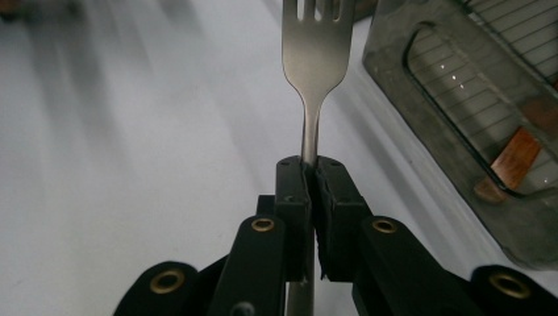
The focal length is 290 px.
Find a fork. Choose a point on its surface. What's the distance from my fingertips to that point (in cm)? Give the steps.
Where the fingertips would meet: at (301, 174), depth ≈ 11.2 cm
Fork: at (316, 38), depth ≈ 8.6 cm
Ahead = object depth - fingertip depth = 8.6 - 11.2 = -2.6 cm
Right of the fingertips ≈ 0.3 cm
Down from the fingertips ≈ -4.3 cm
Distance = √(ahead² + right² + down²) = √((-2.6)² + 0.3² + (-4.3)²) = 5.0 cm
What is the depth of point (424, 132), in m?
0.157
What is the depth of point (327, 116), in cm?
17.8
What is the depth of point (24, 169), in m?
0.184
